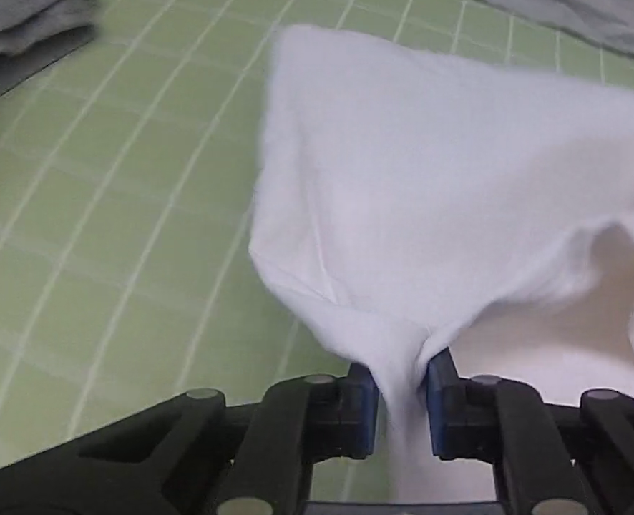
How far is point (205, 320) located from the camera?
228mm

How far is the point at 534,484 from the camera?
0.211 feet

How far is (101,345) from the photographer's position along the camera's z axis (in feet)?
0.71

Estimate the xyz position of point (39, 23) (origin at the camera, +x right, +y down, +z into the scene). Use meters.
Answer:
(-0.174, -0.136, 0.274)

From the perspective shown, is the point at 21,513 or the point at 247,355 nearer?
the point at 21,513

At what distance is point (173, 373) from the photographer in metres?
0.22

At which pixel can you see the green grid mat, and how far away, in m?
(117, 212), 0.247 m

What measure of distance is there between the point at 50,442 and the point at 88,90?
19.1 centimetres

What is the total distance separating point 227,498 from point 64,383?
172mm

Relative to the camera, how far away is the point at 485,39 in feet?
1.11

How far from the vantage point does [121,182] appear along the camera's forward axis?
0.837 feet

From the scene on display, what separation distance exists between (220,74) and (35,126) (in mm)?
112

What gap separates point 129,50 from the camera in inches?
11.74

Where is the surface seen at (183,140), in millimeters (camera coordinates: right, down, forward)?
(-71, -59, 271)

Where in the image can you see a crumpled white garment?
(511, 197)

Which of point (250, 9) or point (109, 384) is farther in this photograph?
point (250, 9)

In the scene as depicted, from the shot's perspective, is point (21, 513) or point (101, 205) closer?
point (21, 513)

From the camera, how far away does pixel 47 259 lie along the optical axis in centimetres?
23.2

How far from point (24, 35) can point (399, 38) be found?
0.24 m
